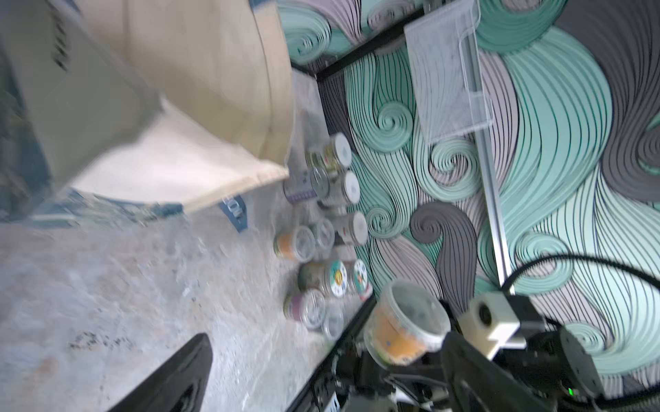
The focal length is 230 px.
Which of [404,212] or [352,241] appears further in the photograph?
[404,212]

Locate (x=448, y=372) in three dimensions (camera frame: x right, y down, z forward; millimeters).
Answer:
(48, 59, 90)

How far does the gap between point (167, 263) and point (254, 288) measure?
0.16 m

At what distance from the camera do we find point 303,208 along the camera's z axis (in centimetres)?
58.4

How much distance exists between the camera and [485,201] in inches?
24.63

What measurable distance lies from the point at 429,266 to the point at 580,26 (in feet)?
2.06

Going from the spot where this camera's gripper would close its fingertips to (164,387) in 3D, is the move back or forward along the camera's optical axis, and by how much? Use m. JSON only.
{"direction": "back", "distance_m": 0.028}

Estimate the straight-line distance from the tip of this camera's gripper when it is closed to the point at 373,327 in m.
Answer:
0.17

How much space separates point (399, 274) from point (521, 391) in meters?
0.78

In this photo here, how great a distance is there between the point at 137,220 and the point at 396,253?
70.3 centimetres

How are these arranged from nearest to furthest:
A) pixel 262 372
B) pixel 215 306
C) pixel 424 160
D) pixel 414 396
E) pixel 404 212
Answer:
pixel 414 396 → pixel 215 306 → pixel 262 372 → pixel 424 160 → pixel 404 212

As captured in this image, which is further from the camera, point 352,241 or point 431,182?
point 431,182

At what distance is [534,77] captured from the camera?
0.54 m

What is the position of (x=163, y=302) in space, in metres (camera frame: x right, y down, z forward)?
(-0.219, 0.117, 0.312)

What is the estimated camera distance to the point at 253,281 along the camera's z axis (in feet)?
1.43

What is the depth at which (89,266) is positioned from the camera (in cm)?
25.9

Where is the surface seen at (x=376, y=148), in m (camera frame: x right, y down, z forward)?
(0.165, -0.188, 0.756)

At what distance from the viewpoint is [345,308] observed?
0.68 metres

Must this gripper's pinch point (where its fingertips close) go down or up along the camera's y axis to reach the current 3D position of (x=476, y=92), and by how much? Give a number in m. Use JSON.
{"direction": "up", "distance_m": 0.307}

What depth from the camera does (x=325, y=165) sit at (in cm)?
60.4

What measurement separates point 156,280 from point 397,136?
67.7 centimetres

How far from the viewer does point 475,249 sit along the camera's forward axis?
0.67m

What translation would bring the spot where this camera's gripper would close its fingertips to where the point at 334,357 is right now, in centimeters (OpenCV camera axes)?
(2.3, 29.8, 48.6)

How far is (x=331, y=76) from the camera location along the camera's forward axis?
0.78 m

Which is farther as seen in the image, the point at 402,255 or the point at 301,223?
the point at 402,255

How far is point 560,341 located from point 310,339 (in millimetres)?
431

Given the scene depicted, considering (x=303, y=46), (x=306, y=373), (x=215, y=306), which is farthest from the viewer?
(x=303, y=46)
